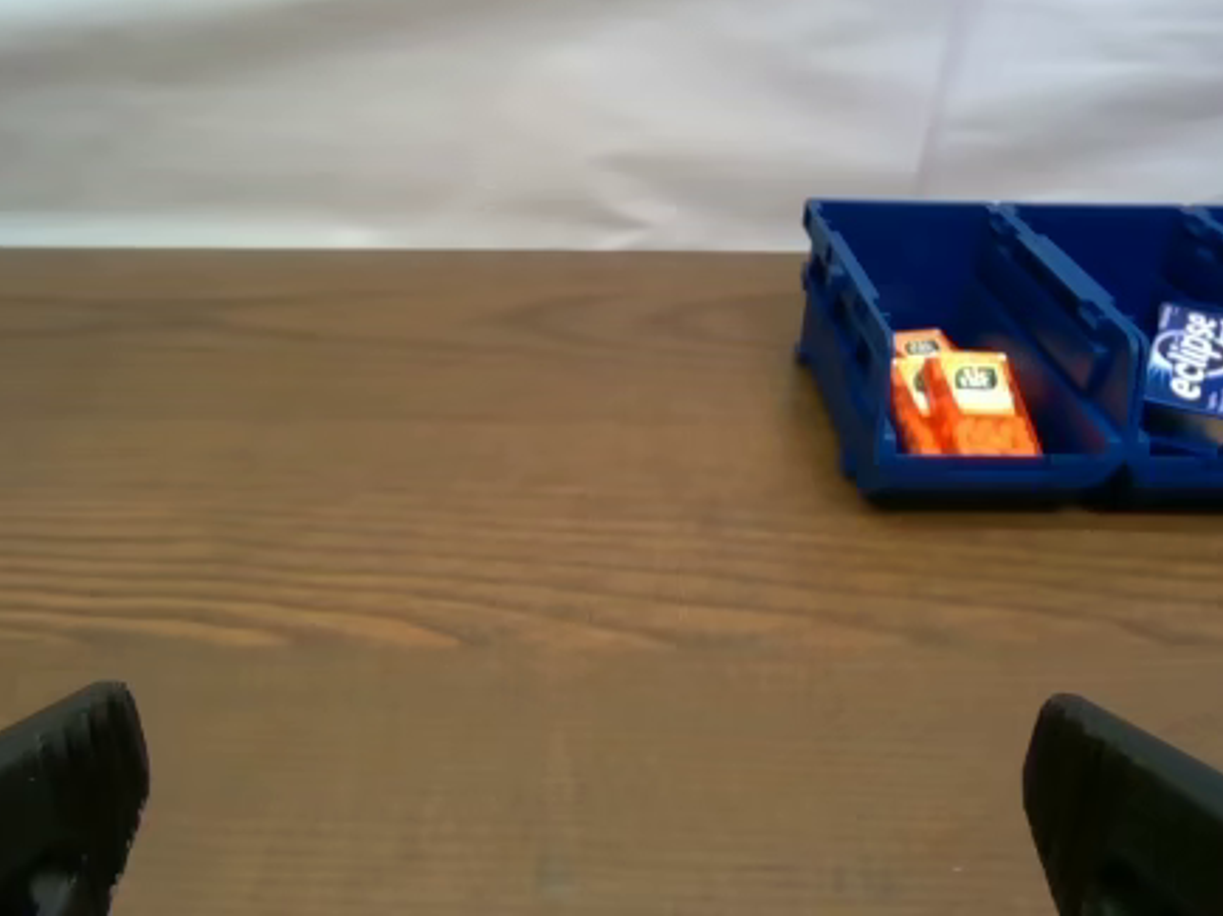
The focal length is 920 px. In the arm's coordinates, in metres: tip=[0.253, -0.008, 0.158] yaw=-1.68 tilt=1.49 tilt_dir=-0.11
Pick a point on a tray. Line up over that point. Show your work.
Tray: at (1094, 381)
Spot straight below the gripper: below the picture
Gap right in the picture ≈ 0.197 m
Gap up in the picture ≈ 0.265 m
Picture right, in the arm's axes = (cos(yaw), sin(yaw)) = (cos(-1.68), sin(-1.68)) = (-0.109, -0.994)
Picture up, in the arm's axes = (-sin(yaw), cos(yaw)) = (0.994, -0.109)
Move = gap right · picture right + gap up · picture up = 0.197 · (-0.109, -0.994) + 0.265 · (0.994, -0.109) = (0.242, -0.225) m
Target = tip + move = (0.253, -0.008) + (0.242, -0.225) = (0.495, -0.233) m
Distance to move = √(0.242² + (-0.225)²) = 0.330 m
Lined up already (within 0.02 m)? 0.330 ≥ 0.02, so no
